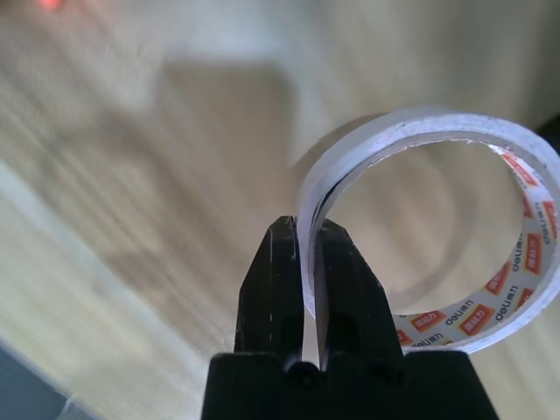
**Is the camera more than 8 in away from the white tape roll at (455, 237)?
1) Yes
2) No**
2)

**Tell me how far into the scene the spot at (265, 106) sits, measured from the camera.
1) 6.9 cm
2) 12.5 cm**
2)

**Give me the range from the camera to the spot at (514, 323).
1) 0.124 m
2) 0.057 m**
1)

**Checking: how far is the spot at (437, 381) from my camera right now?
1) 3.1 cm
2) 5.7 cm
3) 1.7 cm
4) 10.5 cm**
2)

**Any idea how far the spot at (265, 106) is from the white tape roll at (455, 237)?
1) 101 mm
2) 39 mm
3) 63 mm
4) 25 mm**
1)

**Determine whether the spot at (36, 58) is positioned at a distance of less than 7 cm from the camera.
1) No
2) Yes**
1)

